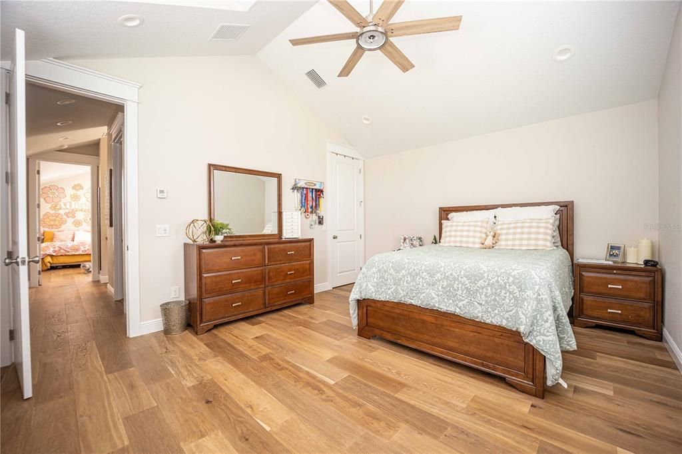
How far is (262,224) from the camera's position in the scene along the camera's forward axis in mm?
3949

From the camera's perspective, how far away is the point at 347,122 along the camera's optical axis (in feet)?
15.5

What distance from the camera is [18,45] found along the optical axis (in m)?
1.67

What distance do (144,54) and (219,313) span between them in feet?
8.76

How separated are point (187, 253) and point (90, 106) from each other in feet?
7.16

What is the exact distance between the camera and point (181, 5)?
2.20 metres

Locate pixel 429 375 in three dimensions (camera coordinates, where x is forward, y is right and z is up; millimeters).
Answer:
(2129, 628, -1060)

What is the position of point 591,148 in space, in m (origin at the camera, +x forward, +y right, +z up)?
(3.39, 2.84, 0.89)

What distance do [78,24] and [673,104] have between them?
4.49 m

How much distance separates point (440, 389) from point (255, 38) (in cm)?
379

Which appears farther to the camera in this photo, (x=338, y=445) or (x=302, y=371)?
(x=302, y=371)

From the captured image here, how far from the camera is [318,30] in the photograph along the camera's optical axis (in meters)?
3.31

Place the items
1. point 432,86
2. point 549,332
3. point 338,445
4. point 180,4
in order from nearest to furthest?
point 338,445 → point 549,332 → point 180,4 → point 432,86

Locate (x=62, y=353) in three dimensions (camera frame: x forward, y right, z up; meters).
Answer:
(2.51, -2.34, -1.07)

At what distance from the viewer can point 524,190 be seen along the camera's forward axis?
383 cm

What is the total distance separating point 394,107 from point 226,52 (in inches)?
86.1

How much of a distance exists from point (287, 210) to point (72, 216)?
8.12 m

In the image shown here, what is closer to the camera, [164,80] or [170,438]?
[170,438]

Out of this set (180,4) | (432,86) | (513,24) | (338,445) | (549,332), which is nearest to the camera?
(338,445)

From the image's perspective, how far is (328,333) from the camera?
9.72ft

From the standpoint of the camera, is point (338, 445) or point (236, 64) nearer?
point (338, 445)

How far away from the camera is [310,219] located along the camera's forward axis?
4574 mm

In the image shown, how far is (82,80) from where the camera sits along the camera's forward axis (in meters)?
2.62
